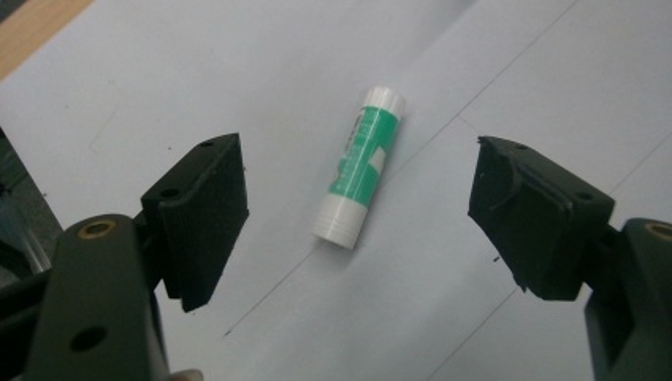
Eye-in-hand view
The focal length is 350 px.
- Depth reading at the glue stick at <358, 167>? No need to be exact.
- Approx. 194 millimetres.
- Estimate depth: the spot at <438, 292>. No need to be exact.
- Approx. 190 millimetres.
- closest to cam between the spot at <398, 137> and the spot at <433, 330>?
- The spot at <433, 330>.
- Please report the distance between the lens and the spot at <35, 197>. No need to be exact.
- Approx. 259 millimetres.
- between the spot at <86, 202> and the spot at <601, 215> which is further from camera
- The spot at <86, 202>.
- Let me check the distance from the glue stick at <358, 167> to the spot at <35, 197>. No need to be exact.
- Approx. 250 millimetres.
